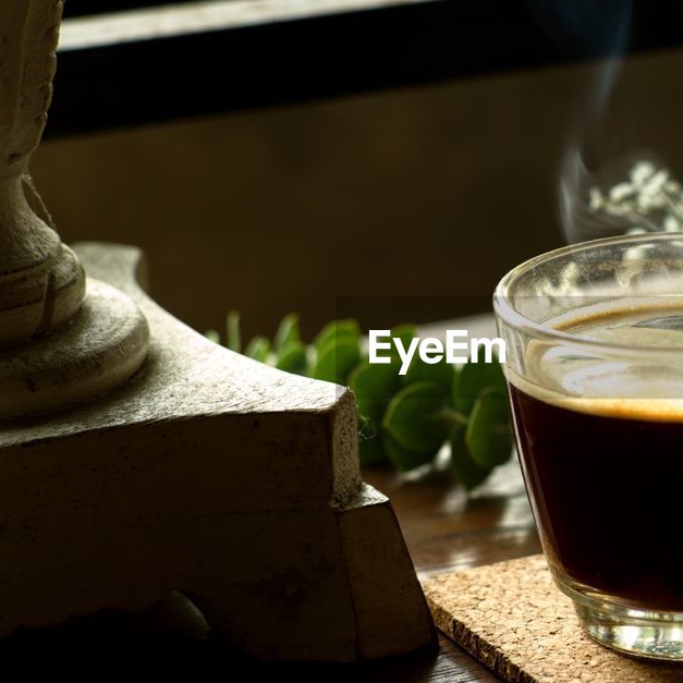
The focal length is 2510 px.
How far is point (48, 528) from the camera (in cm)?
54.7
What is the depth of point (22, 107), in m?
0.552
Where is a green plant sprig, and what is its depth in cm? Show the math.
Pixel: (399, 395)
Opposite edges: (226, 320), (510, 447)
Size in pixels = √((510 − 226)² + (447 − 320)²) = 311 px
Physical size ≈ 8.5 cm
Distance from the camera = focal length × physical size / size in pixels = 2510 × 8.5 / 311 = 68.6 cm
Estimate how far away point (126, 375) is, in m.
0.569
